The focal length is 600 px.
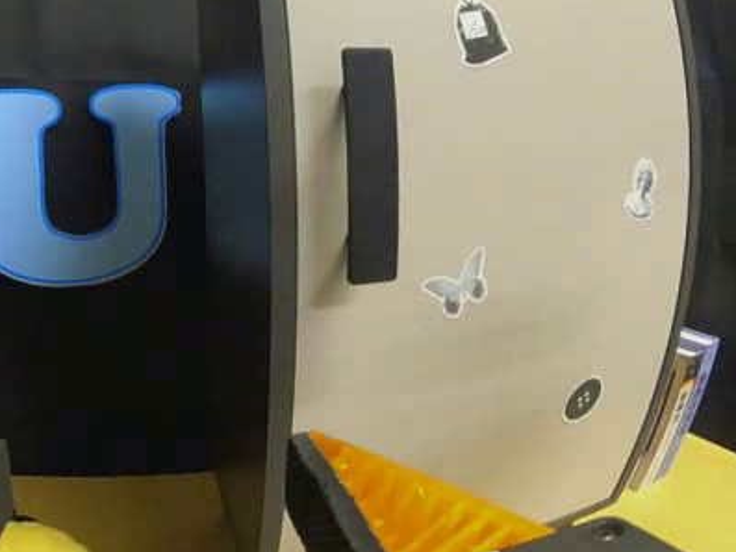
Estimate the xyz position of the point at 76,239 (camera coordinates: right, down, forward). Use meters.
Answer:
(-0.386, -0.048, 0.722)

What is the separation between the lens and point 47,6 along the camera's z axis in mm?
626

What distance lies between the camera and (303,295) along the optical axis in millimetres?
358

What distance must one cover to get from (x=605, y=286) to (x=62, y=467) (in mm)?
788

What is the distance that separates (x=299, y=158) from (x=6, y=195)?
536mm

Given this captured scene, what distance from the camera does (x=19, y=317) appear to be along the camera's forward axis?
70.7 cm

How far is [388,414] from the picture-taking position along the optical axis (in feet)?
1.32

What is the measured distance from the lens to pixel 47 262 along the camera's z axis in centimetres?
70.9

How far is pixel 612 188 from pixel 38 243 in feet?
2.23

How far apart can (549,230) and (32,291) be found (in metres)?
0.65

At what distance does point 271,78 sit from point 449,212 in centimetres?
14.6

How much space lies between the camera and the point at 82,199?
0.71m

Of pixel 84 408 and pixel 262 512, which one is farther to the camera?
pixel 84 408

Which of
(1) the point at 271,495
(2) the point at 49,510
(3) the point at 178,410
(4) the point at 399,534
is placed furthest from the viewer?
(3) the point at 178,410

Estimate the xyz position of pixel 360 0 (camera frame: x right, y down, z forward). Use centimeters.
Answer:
(0.6, -18.4, 32.4)

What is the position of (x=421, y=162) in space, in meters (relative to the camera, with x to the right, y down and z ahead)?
(0.035, -0.076, 0.360)

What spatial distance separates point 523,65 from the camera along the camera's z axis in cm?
37.3

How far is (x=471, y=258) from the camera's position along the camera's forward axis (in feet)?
1.28

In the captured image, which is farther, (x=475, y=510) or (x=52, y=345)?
(x=52, y=345)

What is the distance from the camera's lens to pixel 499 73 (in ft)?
1.21

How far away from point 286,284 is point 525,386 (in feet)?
0.72

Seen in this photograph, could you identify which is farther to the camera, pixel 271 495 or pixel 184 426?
pixel 184 426

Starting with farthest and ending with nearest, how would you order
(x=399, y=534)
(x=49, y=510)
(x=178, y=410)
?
(x=178, y=410) > (x=49, y=510) > (x=399, y=534)
